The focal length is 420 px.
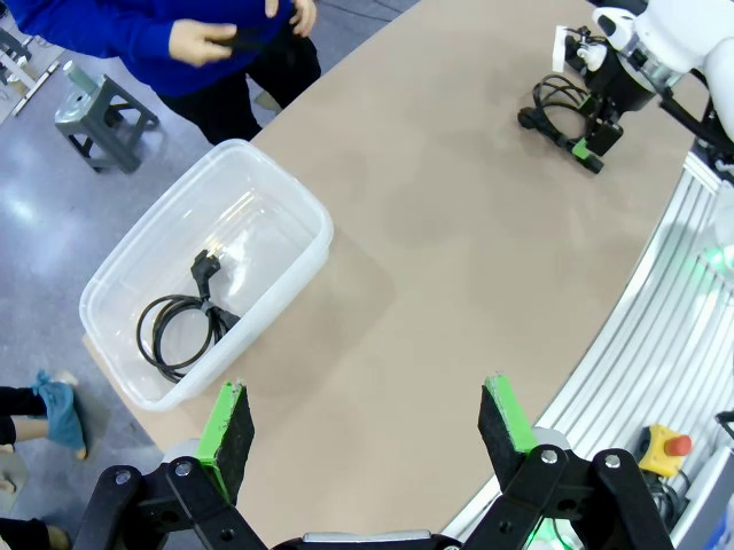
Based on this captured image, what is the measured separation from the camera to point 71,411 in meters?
1.385

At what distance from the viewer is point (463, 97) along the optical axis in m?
0.633

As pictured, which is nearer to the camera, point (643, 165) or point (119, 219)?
point (643, 165)

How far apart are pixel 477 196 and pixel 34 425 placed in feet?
5.623

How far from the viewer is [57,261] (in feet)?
5.484

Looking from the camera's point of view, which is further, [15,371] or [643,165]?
[15,371]

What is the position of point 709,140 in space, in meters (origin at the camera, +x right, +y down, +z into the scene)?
(0.442, -0.184, 0.378)

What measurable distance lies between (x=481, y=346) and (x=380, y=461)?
0.200 metres

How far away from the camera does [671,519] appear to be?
52.7cm

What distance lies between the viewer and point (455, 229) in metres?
0.574

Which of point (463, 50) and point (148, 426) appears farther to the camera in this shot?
point (463, 50)

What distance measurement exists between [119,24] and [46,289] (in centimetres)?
173.7

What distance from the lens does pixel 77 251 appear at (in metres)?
1.674

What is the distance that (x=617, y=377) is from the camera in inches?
24.97

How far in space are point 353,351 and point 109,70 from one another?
253.0cm

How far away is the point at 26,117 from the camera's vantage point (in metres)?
1.992

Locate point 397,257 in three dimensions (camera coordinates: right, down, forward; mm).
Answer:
(43, -36, 572)
